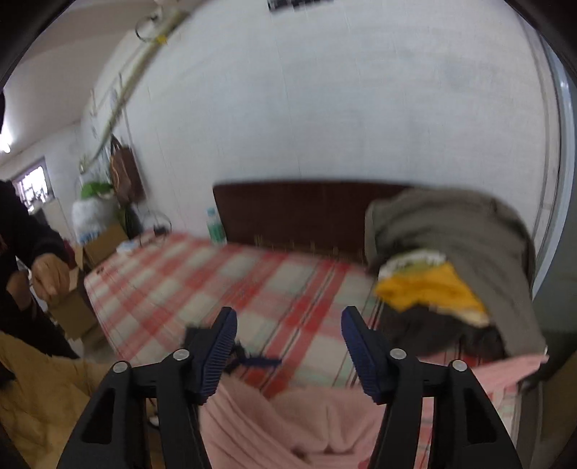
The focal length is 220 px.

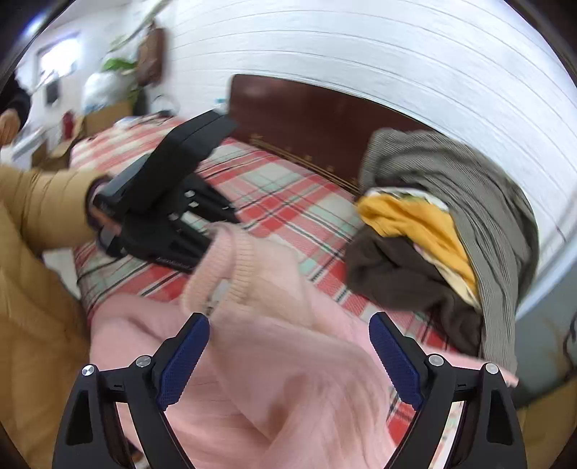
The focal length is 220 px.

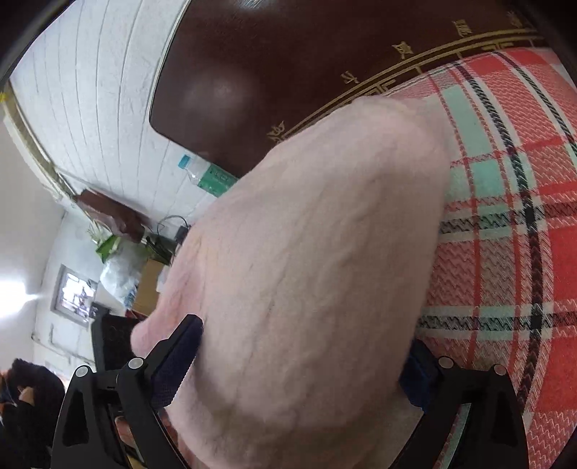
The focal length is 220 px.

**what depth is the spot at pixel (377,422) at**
7.6 cm

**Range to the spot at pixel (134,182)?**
58.3 cm

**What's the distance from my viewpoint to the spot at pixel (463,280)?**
8.2 cm

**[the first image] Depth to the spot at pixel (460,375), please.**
5.5 cm

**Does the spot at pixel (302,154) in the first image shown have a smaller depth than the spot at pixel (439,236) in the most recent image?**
no

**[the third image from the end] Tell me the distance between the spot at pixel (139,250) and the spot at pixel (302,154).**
101.3 cm

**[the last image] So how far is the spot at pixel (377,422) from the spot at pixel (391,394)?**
1.6 cm

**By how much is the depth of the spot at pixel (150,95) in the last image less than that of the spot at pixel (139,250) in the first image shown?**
78.0 cm

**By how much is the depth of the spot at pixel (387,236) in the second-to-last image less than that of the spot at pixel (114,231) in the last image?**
49.3 cm

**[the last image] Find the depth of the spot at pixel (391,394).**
8.0 cm

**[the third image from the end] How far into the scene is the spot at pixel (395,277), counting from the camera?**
38.3 cm

